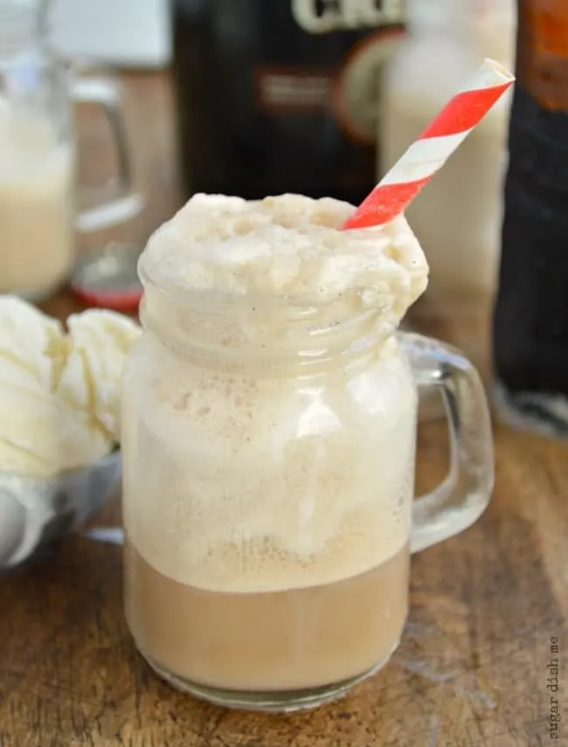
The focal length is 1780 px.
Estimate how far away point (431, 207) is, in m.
0.498
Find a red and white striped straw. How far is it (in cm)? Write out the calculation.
Position in the image: (432, 147)
Edge pixels: (361, 227), (504, 68)
Size in the image = √((504 - 361)² + (227 - 68)²) = 214 px
True size ≈ 3.9 cm
Distance from the camera = focal length × true size / size in the image = 1780 × 3.9 / 214 = 32.4 cm
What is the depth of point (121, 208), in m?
0.551
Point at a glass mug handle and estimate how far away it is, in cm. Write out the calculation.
Position in the image: (463, 443)
Edge pixels: (447, 345), (456, 534)
Size in the image = √((456 - 447)² + (534 - 345)²) = 189 px
True size ≈ 3.8 cm
Distance from the camera = focal length × true size / size in the image = 1780 × 3.8 / 189 = 35.8 cm
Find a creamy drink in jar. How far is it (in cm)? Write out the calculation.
Position in the image: (275, 450)
Edge pixels: (265, 708), (286, 195)
Size in the image = √((286 - 265)² + (708 - 195)²) = 513 px
True size ≈ 9.4 cm
Distance from the camera = focal length × true size / size in the image = 1780 × 9.4 / 513 = 32.6 cm
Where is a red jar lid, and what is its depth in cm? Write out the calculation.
Position in the image: (108, 277)
Edge pixels: (71, 283), (137, 273)
Size in the image = √((137 - 71)² + (283 - 273)²) = 67 px
True size ≈ 1.9 cm
Distance from the camera = focal length × true size / size in the image = 1780 × 1.9 / 67 = 50.5 cm
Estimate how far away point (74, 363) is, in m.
0.367
